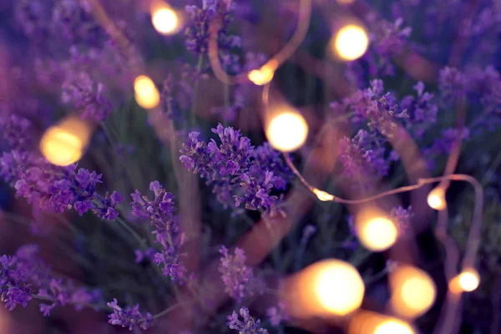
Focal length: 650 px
[request] Give your best guess for how wide the purple blossom cluster located at (237,169) is. I need it in m.
[reply] 0.030 meters
[request] Hey, how wide's the purple flower spike located at (129,316) (m)?
[reply] roughly 0.011 meters
[request] At what distance from the camera does the purple flower spike located at (129,316) appear (m)?
[reply] Depth: 0.288 meters.
[request] What's the real length of the purple blossom cluster located at (237,169), longest dimension (m)?
[reply] 0.047 meters, roughly.
[request] How far does the purple blossom cluster located at (237,169) lie from the point of view of this shot (m)?
[reply] That's 0.273 meters.
